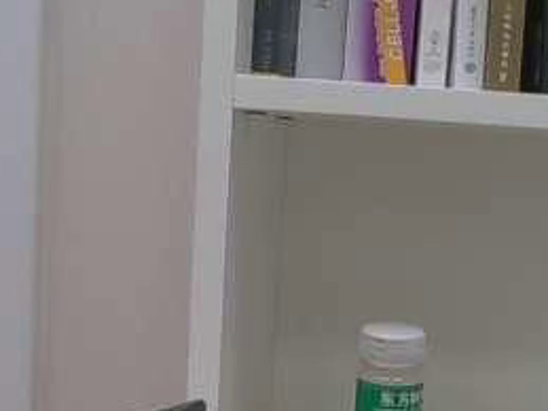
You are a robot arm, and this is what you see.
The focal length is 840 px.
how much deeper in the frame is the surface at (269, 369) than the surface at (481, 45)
21.4 cm
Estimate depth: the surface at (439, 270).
67.5 cm
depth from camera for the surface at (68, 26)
71.3 cm
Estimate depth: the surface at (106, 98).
71.4 cm
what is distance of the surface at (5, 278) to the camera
73.3 cm
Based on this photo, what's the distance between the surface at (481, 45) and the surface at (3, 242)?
44.9 cm
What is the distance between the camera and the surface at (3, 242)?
73.0 cm
